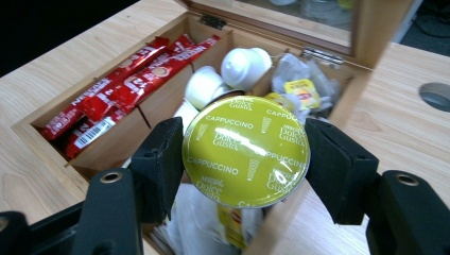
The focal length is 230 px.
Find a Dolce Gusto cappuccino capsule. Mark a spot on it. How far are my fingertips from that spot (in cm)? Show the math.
Where the fingertips would meet: at (242, 145), depth ≈ 11.2 cm
Dolce Gusto cappuccino capsule: at (245, 146), depth ≈ 8.4 cm
Forward = object depth − fingertip depth = 8.4 − 11.2 = -2.8 cm
Right of the fingertips ≈ -0.1 cm
Down from the fingertips ≈ -0.2 cm
Distance = √(forward² + right² + down²) = √((-2.8)² + (-0.1)² + (-0.2)²) = 2.8 cm
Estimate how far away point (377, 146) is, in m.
0.240
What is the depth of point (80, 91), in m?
0.219
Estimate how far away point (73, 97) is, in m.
0.217
